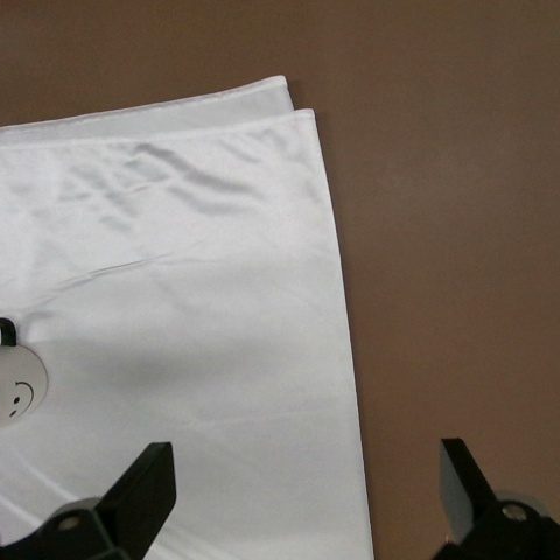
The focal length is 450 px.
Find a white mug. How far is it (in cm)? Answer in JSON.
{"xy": [11, 366], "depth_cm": 48.9}
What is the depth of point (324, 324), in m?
0.523
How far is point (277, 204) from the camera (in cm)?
50.5
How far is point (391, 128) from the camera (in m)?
0.499
